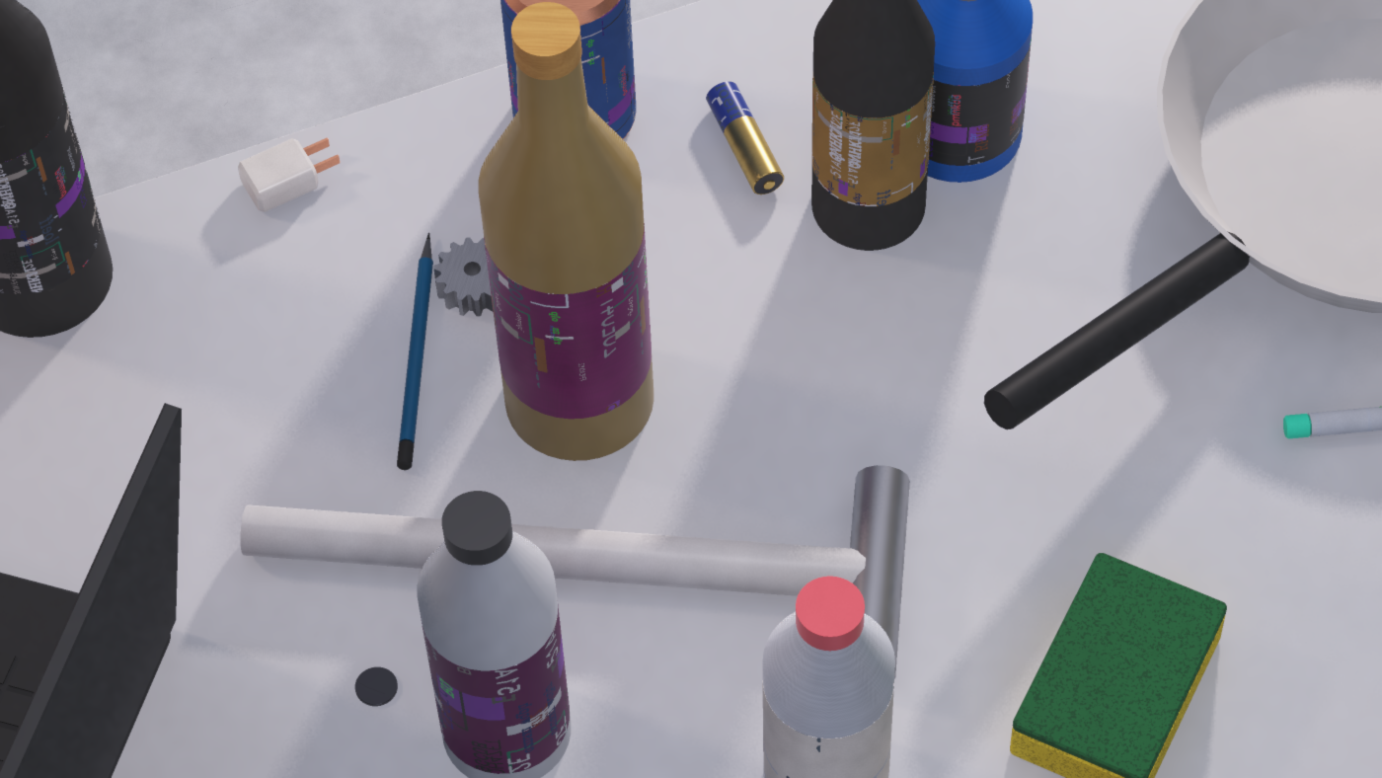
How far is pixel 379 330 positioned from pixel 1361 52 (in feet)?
1.794

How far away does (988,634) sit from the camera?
5.638 feet

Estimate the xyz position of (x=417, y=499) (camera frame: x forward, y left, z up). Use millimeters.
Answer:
(1767, 137, -55)

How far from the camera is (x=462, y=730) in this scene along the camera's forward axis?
1.639 m

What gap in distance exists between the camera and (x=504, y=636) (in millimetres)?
1561

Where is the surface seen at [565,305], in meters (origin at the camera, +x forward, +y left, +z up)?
(1.658, 0.059, 0.039)

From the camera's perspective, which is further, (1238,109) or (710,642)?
(1238,109)

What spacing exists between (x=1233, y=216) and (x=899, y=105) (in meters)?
0.213

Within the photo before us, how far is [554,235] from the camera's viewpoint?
1615 mm

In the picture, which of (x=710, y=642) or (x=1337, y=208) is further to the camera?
(x=1337, y=208)

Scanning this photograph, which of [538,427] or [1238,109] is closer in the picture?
[538,427]

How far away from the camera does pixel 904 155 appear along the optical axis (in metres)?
1.778

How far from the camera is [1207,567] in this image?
1736 millimetres

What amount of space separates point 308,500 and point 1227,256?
0.477 meters

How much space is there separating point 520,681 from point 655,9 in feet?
4.808

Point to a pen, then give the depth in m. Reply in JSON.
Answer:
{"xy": [416, 358], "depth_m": 1.802}

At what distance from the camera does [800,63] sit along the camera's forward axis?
1907mm

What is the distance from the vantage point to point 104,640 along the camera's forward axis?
5.056ft
